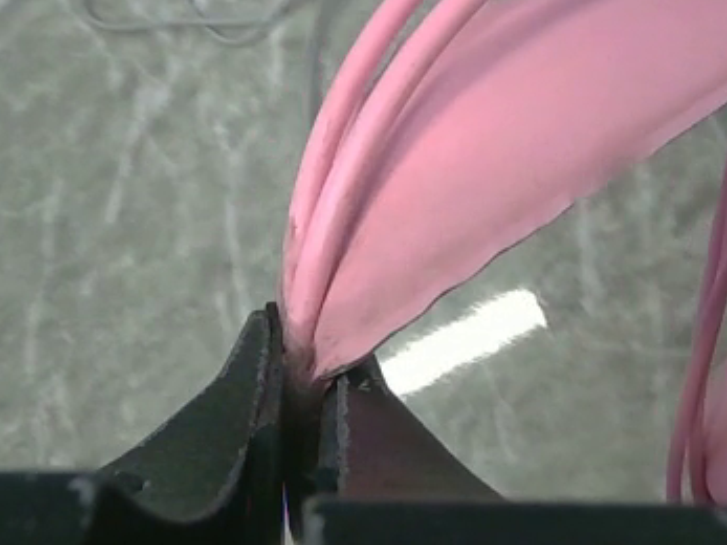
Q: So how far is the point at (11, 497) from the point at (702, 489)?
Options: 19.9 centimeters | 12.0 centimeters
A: 19.9 centimeters
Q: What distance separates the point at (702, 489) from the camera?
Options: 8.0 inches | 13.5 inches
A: 8.0 inches
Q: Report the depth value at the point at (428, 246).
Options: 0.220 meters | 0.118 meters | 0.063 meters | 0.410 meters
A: 0.118 meters
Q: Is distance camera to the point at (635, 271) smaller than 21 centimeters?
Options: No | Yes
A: No
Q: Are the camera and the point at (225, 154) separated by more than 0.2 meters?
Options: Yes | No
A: Yes
